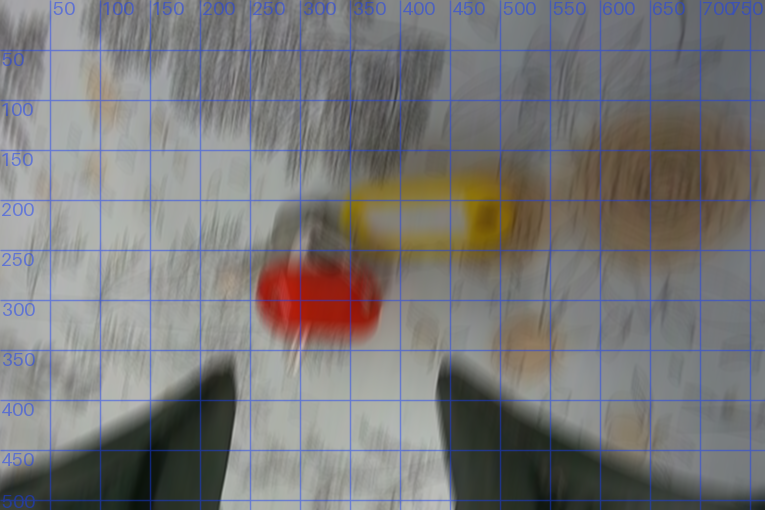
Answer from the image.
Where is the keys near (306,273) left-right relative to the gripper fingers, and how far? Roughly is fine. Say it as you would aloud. ten millimetres to the left
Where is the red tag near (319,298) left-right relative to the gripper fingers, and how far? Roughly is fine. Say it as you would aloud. six millimetres to the left
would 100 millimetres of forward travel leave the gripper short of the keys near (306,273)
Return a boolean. false
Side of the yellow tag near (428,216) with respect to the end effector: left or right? right
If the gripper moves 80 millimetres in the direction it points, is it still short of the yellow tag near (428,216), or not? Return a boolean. false
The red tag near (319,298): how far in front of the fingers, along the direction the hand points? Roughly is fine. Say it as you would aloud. thirty-four millimetres
